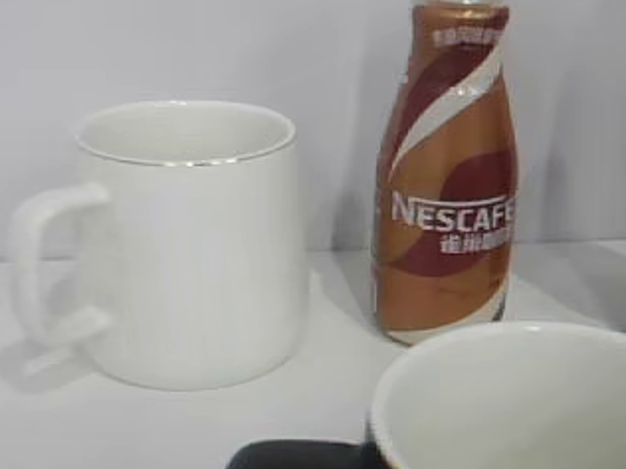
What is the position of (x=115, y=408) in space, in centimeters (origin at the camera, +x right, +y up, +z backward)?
(-6.9, -6.1, -34.4)

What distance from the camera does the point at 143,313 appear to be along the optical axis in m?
0.35

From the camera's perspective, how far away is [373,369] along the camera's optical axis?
0.37 metres

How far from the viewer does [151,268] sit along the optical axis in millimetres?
341

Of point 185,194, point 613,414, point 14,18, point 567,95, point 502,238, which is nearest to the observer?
point 613,414

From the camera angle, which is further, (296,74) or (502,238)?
(296,74)

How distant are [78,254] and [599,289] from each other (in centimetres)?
23.1

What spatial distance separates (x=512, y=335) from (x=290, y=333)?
0.16m

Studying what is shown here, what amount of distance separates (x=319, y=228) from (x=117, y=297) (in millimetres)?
151

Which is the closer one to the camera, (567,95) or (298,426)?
(298,426)

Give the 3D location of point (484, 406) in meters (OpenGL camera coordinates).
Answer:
(0.040, -0.040, -0.224)

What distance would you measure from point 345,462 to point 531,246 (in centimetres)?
31.3

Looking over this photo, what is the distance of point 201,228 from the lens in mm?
338

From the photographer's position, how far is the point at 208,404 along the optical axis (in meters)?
0.35

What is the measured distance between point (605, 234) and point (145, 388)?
26.3 cm

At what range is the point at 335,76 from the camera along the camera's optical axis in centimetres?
45.3

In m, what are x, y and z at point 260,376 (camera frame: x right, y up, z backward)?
(-0.020, -0.054, -0.364)

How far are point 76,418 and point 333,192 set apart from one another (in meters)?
0.18

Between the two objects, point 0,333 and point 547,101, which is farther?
point 547,101

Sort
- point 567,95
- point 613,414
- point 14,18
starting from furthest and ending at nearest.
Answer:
point 567,95
point 14,18
point 613,414

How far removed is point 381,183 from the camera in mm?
379

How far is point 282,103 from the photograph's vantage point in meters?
0.46

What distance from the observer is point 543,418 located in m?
0.22
